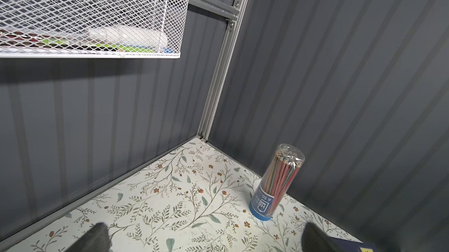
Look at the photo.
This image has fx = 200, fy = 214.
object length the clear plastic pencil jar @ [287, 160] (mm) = 209
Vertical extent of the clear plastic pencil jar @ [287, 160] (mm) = 200
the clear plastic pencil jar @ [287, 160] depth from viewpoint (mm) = 465
